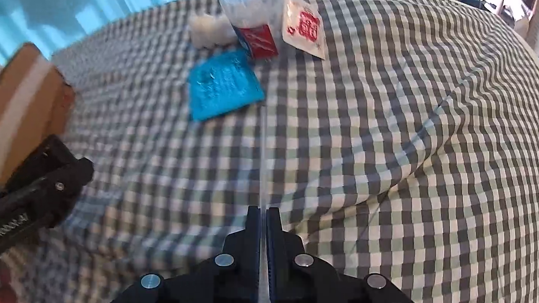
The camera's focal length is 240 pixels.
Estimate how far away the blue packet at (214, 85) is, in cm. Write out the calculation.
Real size: about 7.1 cm
Edges: (189, 95), (253, 72)
Size in pixels = sqrt((253 - 189)^2 + (95 - 72)^2) = 68 px
Distance from the camera = focal length * real size / size in pixels = 240 * 7.1 / 68 = 25.1 cm
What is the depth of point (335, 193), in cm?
17.0
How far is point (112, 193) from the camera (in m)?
0.21
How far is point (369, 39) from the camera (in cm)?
22.5
